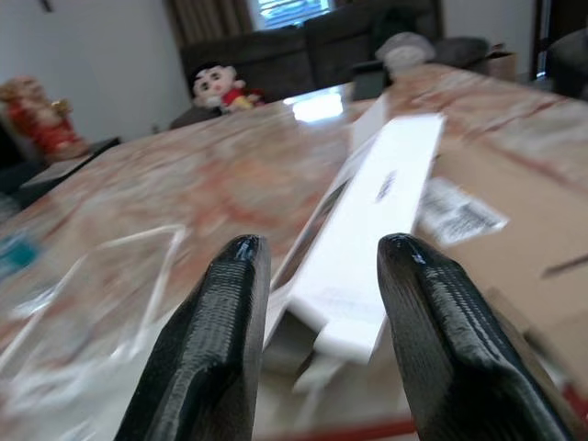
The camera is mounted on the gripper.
farther target (the surface at (368, 197), the surface at (107, 175))	the surface at (107, 175)
measured depth of the surface at (467, 206)	30.9 cm
the surface at (333, 356) z-depth	20.3 cm
the surface at (571, 207) depth value	27.6 cm
depth at the surface at (458, 82)	70.3 cm
